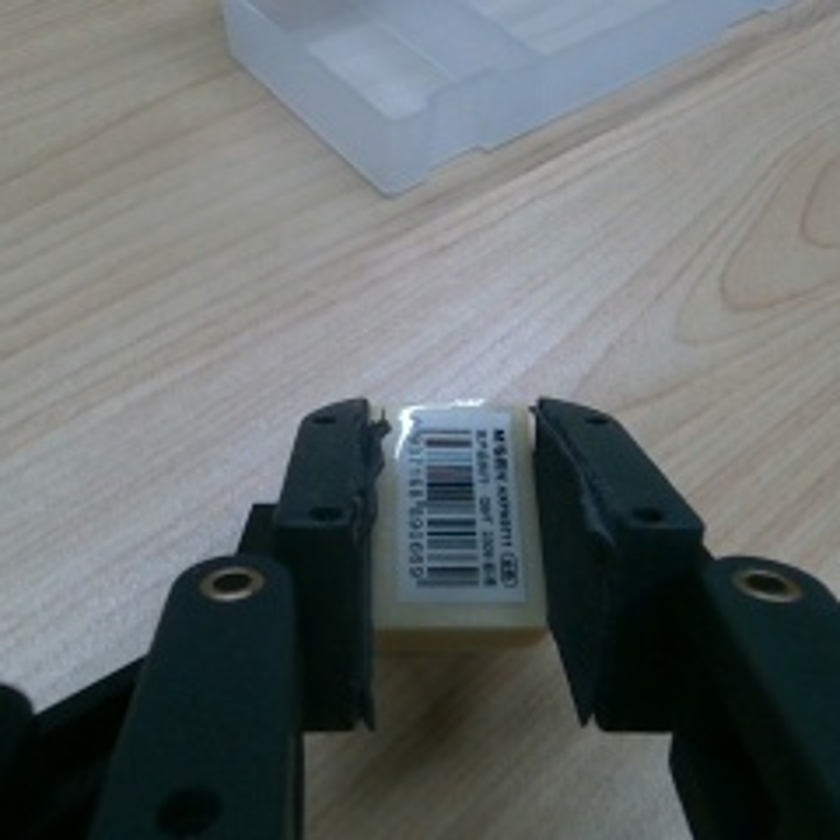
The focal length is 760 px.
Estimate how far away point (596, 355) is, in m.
0.146
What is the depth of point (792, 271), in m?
0.160
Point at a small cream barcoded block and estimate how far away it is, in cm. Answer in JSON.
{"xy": [456, 547], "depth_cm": 9.4}
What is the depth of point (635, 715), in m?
0.078
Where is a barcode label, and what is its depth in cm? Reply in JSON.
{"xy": [456, 446], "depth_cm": 10.4}
